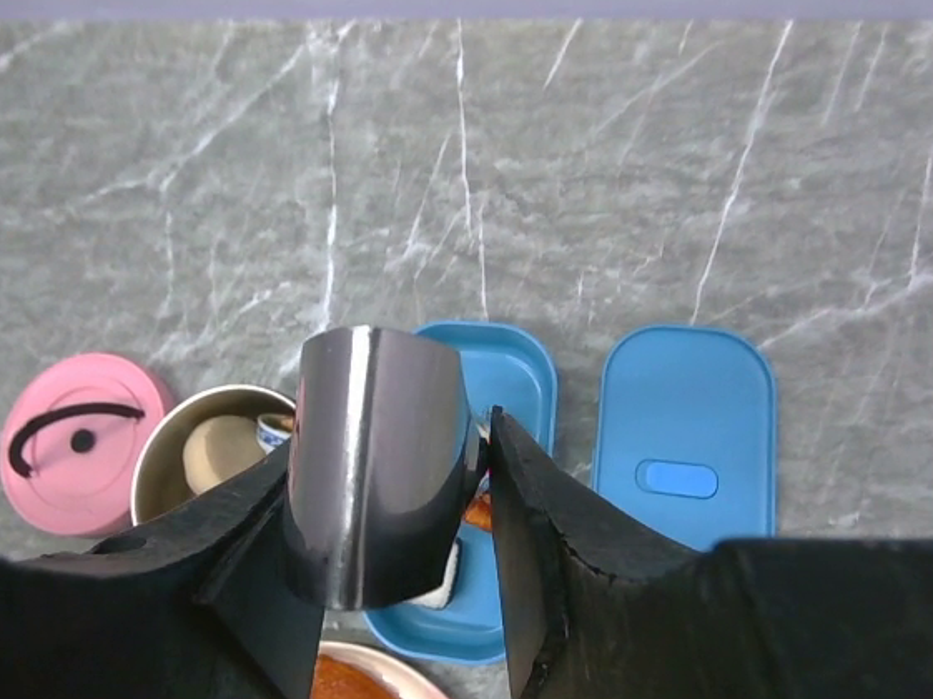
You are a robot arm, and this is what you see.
**Question:** Along the approach direction, how far must the gripper still advance to reach the blue lunch box seen at (513, 360), in meters?
**Answer:** 0.181

**Question:** Is the target, the blue lunch box seen at (513, 360), left or right of where the fingers are?
**Answer:** right

